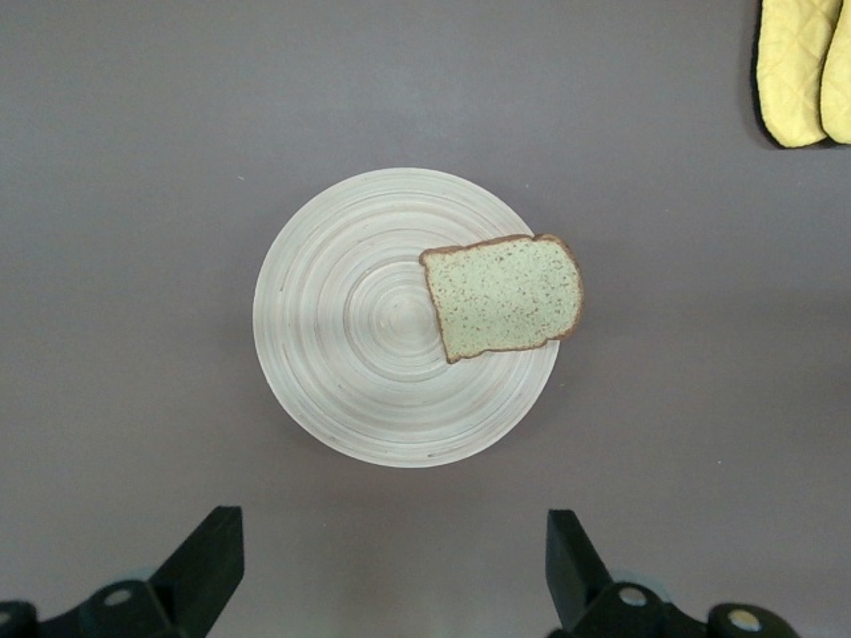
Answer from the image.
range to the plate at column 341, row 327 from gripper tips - 37.4cm
